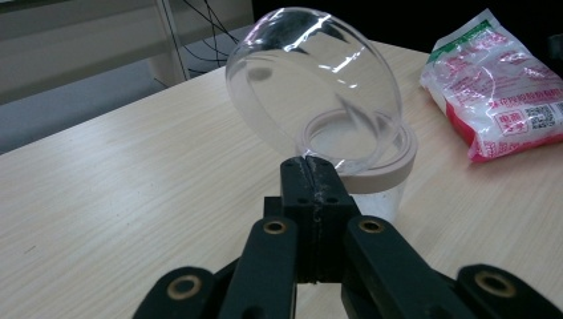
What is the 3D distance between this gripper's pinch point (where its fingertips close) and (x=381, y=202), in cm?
9.2

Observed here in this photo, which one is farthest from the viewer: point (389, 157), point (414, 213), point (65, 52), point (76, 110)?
point (76, 110)

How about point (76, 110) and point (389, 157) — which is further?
point (76, 110)

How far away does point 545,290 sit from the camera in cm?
19.8

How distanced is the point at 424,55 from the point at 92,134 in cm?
55.4

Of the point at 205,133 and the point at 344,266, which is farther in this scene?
the point at 205,133

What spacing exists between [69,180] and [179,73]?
1485mm

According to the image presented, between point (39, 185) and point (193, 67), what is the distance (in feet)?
5.538

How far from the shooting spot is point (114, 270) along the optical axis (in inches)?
9.10

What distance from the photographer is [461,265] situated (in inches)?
8.46

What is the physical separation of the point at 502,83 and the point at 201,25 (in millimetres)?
1623

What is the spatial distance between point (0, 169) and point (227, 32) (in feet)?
5.121

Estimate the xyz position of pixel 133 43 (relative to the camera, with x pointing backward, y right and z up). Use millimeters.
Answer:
(-1455, -752, 592)

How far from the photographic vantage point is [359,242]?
66 mm

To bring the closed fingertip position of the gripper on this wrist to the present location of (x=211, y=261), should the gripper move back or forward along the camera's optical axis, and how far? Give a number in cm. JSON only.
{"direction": "forward", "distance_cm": 11.9}

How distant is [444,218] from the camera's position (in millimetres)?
248

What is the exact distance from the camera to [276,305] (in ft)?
0.160

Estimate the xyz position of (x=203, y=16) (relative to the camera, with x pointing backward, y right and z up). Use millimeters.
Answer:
(-1575, -426, 785)

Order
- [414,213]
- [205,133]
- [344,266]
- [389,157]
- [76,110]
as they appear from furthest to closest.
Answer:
[76,110] → [205,133] → [414,213] → [389,157] → [344,266]

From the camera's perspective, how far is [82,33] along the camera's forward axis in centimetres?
130.9

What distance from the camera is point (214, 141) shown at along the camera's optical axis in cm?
35.6

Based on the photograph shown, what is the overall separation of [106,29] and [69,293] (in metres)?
1.502

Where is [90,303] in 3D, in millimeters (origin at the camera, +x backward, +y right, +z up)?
(-212, -141, -107)

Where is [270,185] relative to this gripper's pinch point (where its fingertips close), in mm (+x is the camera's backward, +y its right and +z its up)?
(-179, -21, -19)

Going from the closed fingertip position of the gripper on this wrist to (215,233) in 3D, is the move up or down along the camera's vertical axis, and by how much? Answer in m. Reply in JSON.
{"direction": "down", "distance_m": 0.057}

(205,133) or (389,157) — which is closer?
(389,157)

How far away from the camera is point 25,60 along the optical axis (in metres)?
1.227
